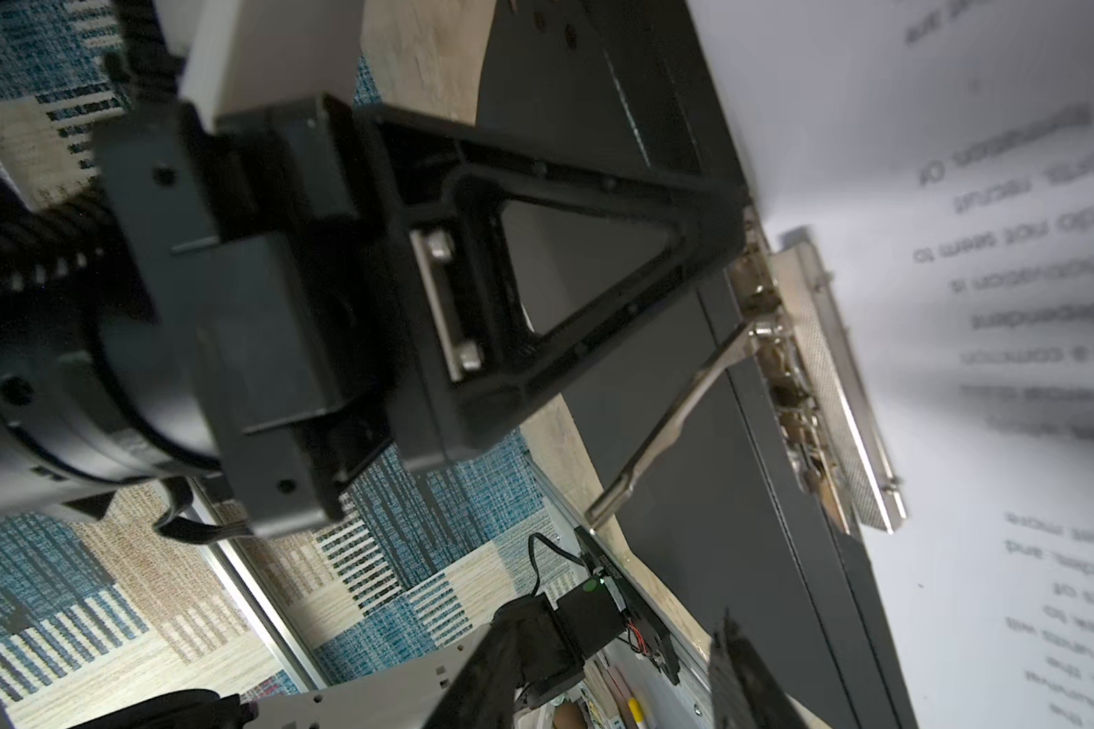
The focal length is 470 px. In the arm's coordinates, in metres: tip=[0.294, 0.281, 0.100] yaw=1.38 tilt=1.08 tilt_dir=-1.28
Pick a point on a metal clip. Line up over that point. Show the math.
Metal clip: at (844, 389)
Spot straight below the gripper: (866, 464)
Error right in the picture ≈ -0.014 m
Error up in the picture ≈ 0.015 m
Picture right, in the arm's axes = (cos(yaw), sin(yaw)) = (cos(1.38), sin(1.38)) = (0.190, 0.982)
Picture up, in the arm's axes = (-sin(yaw), cos(yaw)) = (-0.982, 0.190)
Move = error right × picture right + error up × picture up = -0.014 × (0.190, 0.982) + 0.015 × (-0.982, 0.190) = (-0.017, -0.011) m
New position = tip + move = (0.294, 0.281) + (-0.017, -0.011) = (0.277, 0.270) m
Length of the move = √((-0.017)² + (-0.011)²) = 0.02025 m
Lined up before moving (within 0.02 m)? 0.02025 ≥ 0.02, so no
